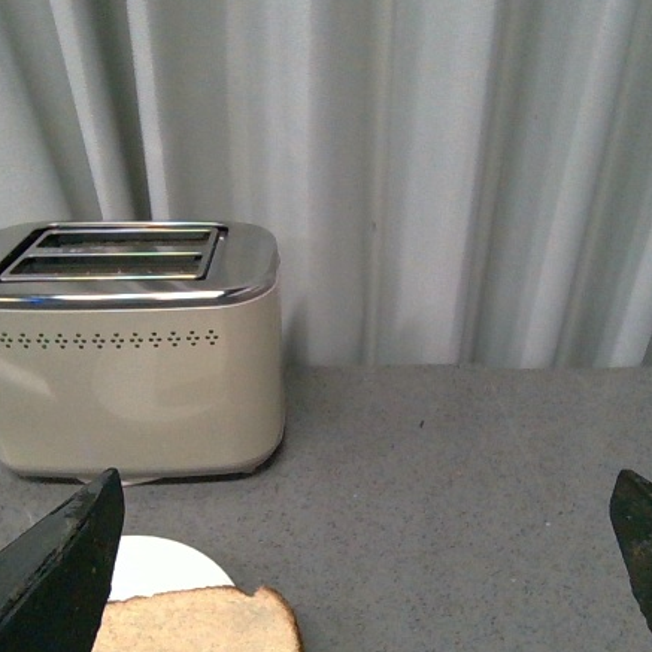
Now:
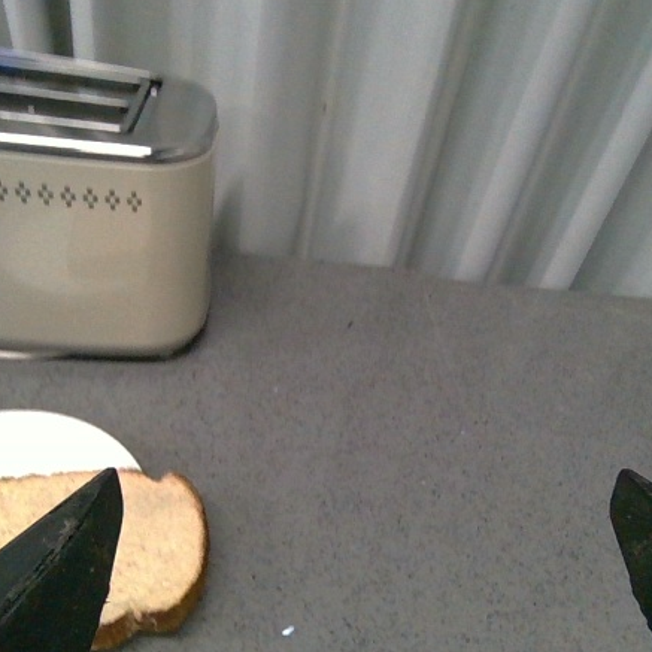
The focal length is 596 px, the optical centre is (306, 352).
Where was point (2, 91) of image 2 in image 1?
[96, 257]
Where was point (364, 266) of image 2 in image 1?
[430, 365]
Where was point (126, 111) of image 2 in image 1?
[199, 258]
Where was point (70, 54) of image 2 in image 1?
[149, 214]
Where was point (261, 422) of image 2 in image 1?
[345, 530]
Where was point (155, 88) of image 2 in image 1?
[223, 235]
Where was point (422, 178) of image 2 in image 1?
[475, 277]
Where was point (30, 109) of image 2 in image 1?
[119, 268]
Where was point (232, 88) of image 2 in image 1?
[288, 222]
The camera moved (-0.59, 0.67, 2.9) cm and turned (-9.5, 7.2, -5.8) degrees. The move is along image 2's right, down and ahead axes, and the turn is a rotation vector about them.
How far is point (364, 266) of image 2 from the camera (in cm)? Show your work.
Same point in image 1: (430, 365)
Lens distortion: small
With the camera's turn undone = (430, 365) rotated by (9.5, -7.2, 5.8) degrees = (357, 275)
Parallax in y = 275 - 266 = 9 px, too small to triangulate
Depth ≈ 65.9 cm
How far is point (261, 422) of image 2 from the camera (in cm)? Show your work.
Same point in image 1: (345, 530)
Lens distortion: small
With the camera's turn undone = (345, 530) rotated by (9.5, -7.2, 5.8) degrees = (257, 426)
Parallax in x = 257 - 261 = -4 px, too small to triangulate
Depth ≈ 45.3 cm
